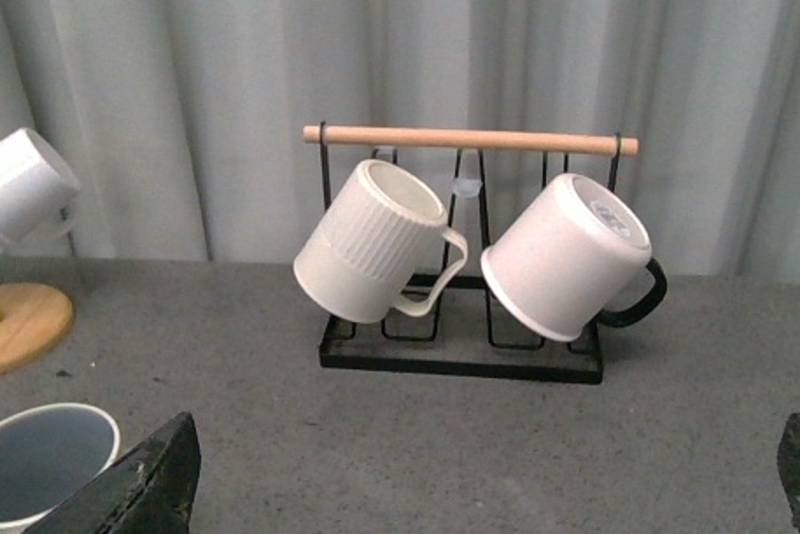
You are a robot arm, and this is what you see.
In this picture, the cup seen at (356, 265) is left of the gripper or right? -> That's left.
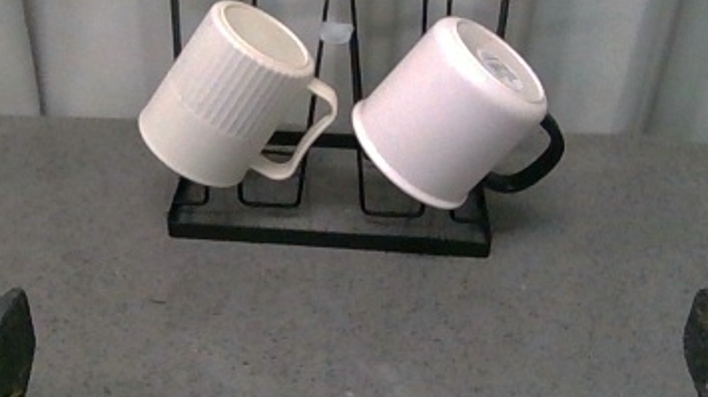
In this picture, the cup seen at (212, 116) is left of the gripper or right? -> That's left.
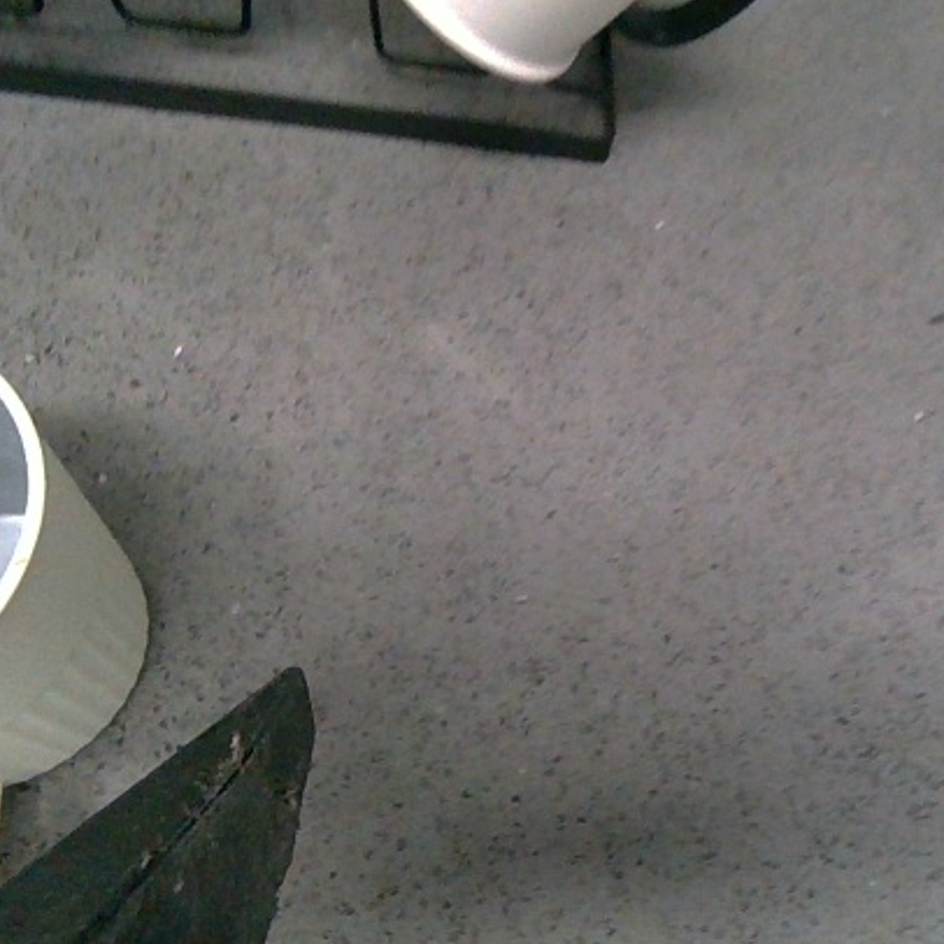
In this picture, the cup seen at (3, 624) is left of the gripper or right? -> That's left.
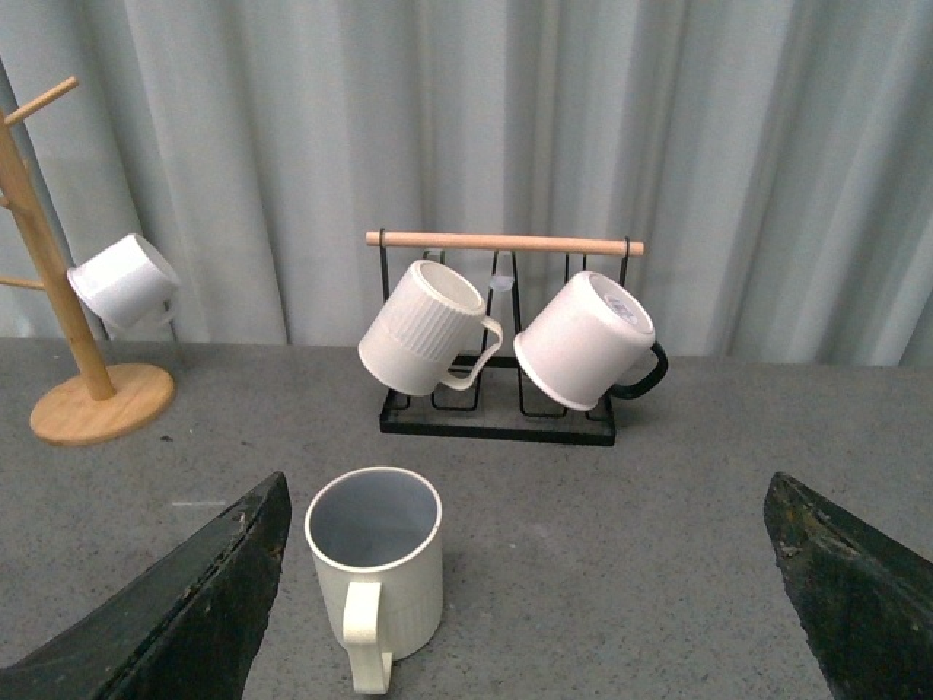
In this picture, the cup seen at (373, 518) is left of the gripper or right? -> That's left.
